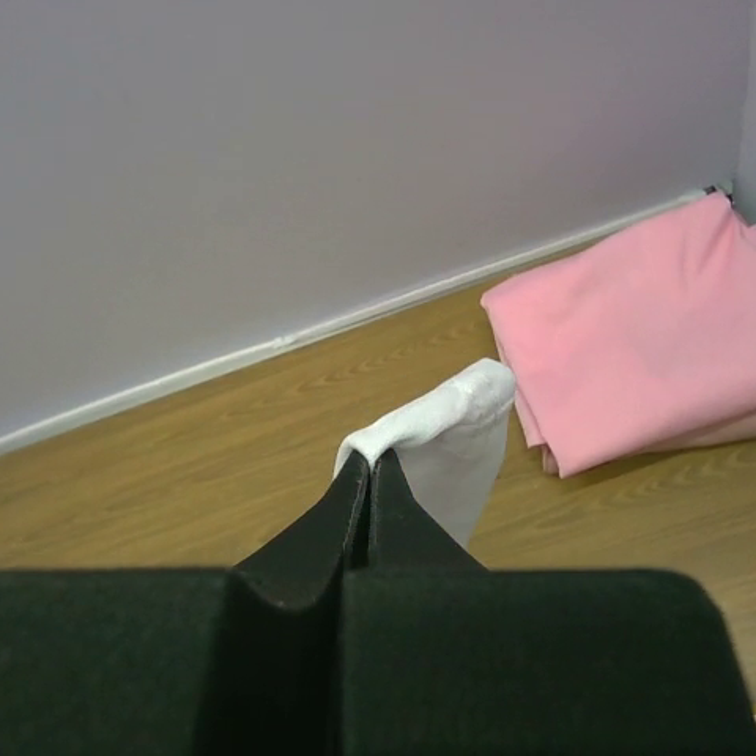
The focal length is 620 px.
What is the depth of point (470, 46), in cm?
53.1
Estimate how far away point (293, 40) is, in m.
0.505
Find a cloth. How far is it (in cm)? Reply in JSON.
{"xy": [651, 339], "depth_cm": 53.9}
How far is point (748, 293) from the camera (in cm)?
52.6
